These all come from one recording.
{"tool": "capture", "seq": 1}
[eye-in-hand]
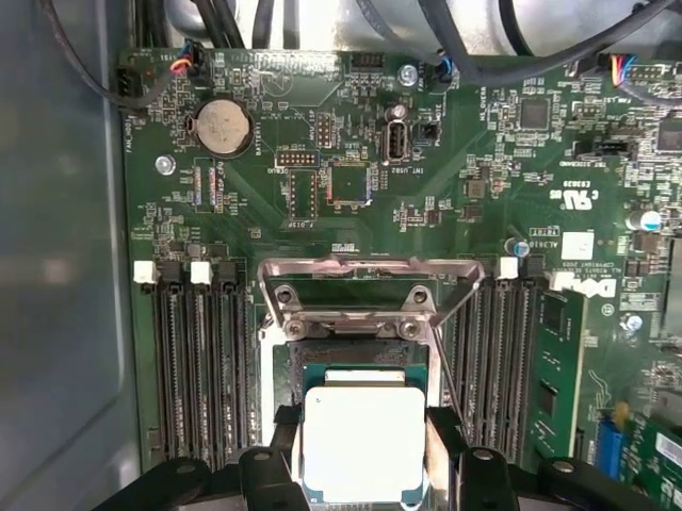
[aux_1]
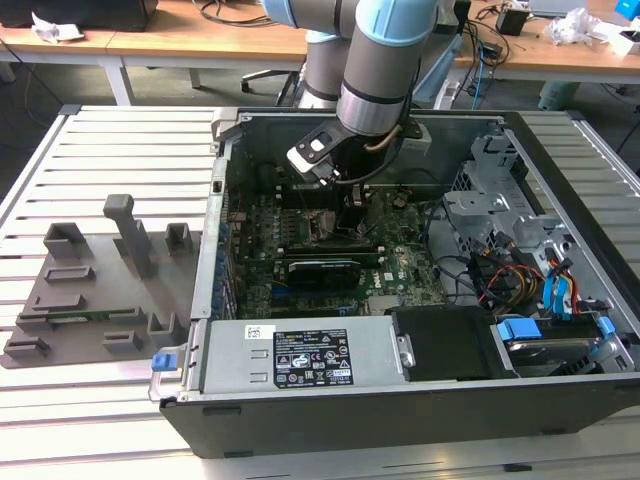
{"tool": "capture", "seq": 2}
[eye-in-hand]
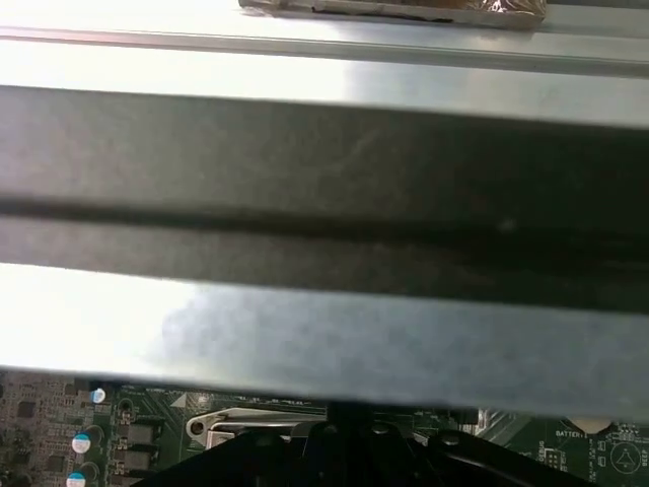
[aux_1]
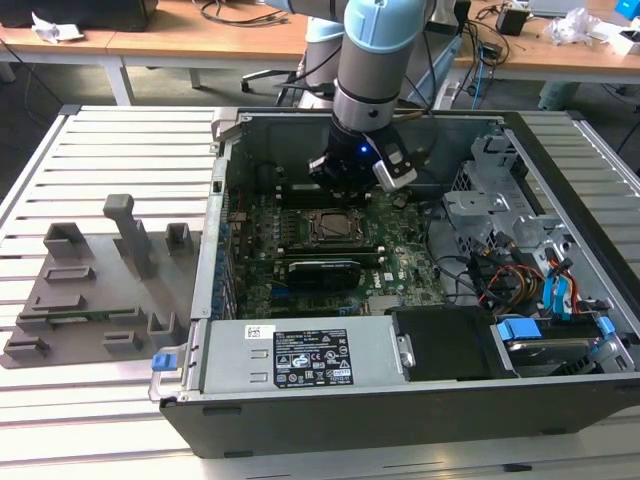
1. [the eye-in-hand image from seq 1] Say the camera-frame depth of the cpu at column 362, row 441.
Approx. 5.6 inches.
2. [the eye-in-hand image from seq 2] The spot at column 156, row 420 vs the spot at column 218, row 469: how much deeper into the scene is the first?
Approx. 3.3 inches.
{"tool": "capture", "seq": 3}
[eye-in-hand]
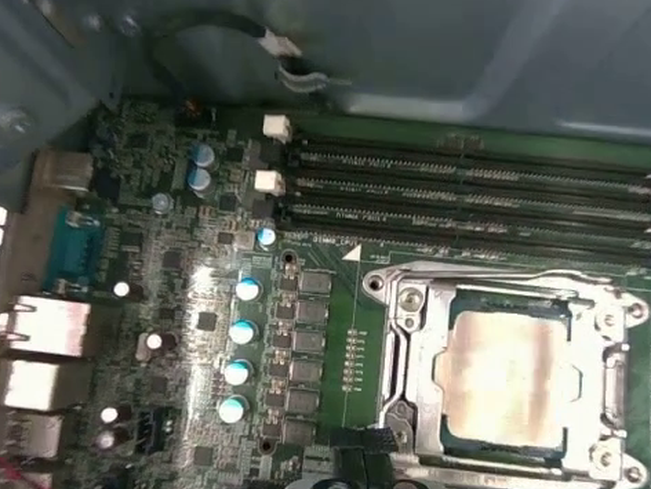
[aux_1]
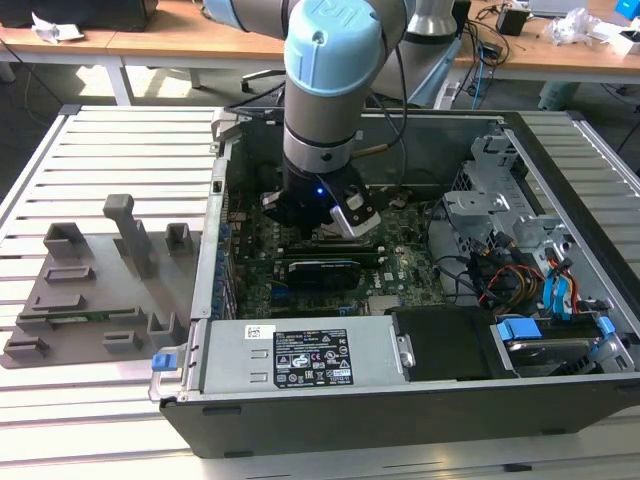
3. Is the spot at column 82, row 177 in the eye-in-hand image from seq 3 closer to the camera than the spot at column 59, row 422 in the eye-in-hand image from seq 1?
No.
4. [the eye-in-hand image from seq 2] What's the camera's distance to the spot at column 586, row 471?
Approx. 6.6 inches.
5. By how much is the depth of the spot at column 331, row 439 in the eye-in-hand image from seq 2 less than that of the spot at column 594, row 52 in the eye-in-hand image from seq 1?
2.3 inches.
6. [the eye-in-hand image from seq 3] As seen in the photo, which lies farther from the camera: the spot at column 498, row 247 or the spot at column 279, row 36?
The spot at column 498, row 247.
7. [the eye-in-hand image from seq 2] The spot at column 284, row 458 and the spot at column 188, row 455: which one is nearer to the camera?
The spot at column 284, row 458.
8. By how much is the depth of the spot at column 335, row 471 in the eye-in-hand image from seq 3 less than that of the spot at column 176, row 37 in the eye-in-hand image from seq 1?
1.8 inches.
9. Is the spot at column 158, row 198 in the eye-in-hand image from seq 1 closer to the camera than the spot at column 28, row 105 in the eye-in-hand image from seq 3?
No.
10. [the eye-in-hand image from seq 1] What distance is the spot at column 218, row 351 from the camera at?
Approx. 6.9 inches.
